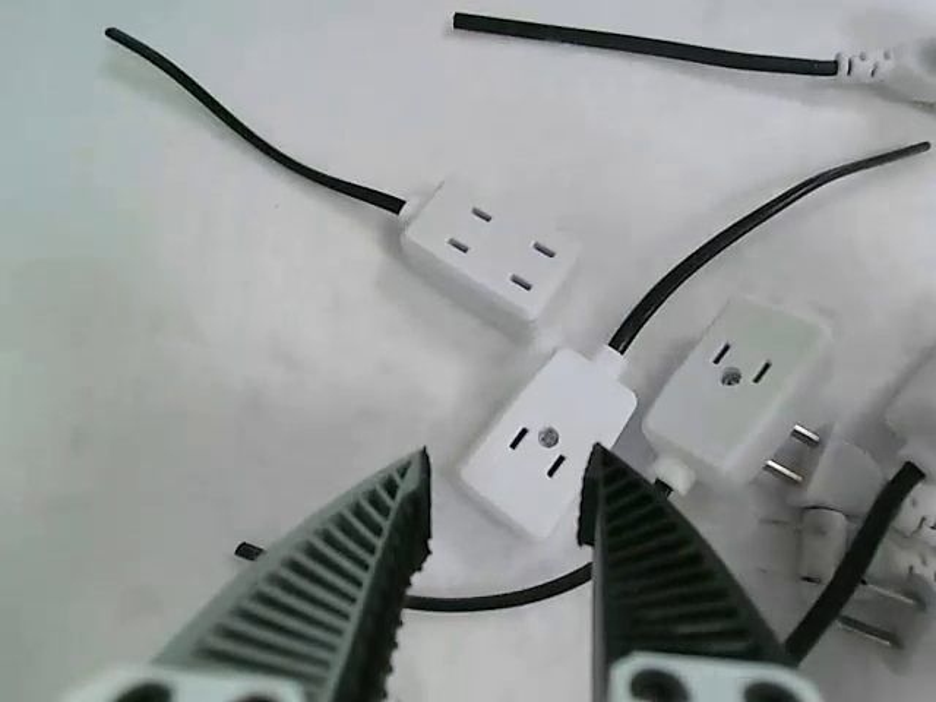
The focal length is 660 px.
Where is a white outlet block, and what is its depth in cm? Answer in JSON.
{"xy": [524, 468], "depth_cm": 15.5}
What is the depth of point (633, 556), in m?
0.101
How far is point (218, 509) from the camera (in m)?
0.172
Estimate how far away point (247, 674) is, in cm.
7.8
